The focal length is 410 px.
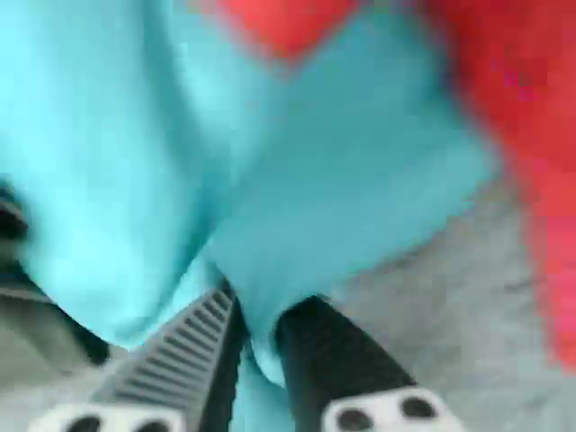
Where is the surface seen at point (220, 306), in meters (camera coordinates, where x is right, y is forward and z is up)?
(-0.016, 0.110, -0.025)

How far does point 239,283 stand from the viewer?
124 millimetres

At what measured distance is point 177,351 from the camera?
0.092m

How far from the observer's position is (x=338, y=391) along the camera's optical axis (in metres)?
0.080

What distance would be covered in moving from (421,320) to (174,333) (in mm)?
108

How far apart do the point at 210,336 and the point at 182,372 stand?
13 mm

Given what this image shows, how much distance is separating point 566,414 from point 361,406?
0.651 ft

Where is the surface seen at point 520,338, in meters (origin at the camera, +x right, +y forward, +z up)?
(0.100, 0.171, -0.052)

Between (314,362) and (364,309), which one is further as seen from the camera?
(364,309)

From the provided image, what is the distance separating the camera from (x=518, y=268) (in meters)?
0.149

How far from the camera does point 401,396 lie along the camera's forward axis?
0.075m

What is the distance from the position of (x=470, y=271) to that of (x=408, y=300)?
0.083 feet

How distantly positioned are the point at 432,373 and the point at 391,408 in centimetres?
13.0

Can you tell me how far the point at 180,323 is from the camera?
10.1 centimetres

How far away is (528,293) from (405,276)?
48 millimetres

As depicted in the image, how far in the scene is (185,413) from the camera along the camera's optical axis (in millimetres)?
76

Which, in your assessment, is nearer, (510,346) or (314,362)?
(314,362)

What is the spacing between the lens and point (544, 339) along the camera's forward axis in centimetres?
17.1

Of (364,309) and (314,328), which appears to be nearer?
(314,328)

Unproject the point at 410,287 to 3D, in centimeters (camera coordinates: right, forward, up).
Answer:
(5.0, 15.6, -2.8)

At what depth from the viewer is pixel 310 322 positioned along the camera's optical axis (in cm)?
10.5
